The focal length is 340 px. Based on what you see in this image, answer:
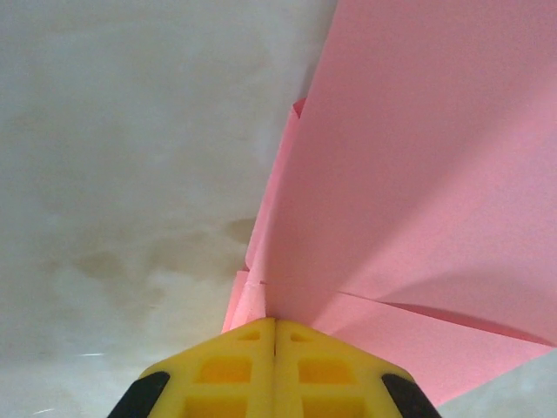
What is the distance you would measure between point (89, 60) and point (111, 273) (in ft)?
0.16

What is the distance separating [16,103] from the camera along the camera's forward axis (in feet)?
0.23

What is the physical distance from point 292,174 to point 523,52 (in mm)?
60

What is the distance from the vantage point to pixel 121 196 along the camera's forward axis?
7.7 cm

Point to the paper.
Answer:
(417,174)

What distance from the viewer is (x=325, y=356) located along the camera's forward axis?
7.0 cm

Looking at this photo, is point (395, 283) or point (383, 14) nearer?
point (383, 14)

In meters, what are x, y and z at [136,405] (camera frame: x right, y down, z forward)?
(-0.022, 0.031, 0.054)

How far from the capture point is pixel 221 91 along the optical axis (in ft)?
0.24

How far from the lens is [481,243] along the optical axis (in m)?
0.09

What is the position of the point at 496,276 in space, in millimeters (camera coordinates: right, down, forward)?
(65, 19, 99)

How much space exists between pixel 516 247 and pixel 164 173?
0.323ft

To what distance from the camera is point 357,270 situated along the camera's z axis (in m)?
0.09

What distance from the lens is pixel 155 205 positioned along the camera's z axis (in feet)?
0.26

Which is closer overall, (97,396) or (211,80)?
(211,80)

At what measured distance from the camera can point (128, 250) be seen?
0.268 feet
